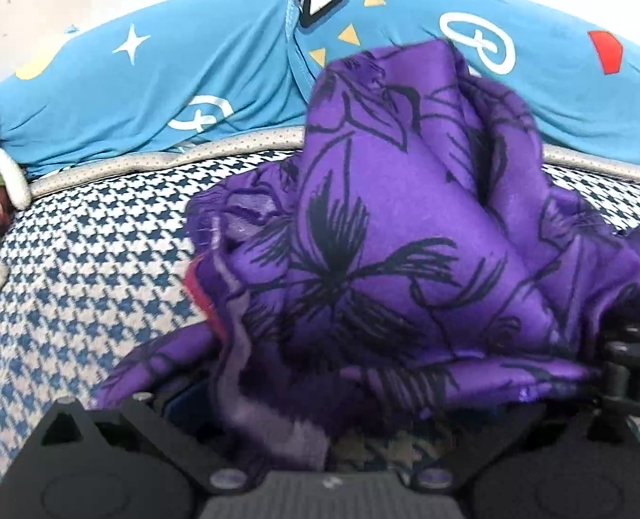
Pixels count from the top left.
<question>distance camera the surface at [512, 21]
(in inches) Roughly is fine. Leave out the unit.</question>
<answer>10</answer>
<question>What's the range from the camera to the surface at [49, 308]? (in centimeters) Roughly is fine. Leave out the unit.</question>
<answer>23</answer>
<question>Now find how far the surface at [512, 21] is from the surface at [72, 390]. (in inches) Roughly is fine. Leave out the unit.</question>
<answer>20</answer>
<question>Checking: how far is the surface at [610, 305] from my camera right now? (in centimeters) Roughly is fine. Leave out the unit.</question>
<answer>9</answer>
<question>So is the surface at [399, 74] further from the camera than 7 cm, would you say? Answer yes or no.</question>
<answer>yes</answer>
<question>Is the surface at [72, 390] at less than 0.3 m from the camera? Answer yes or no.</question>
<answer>yes</answer>
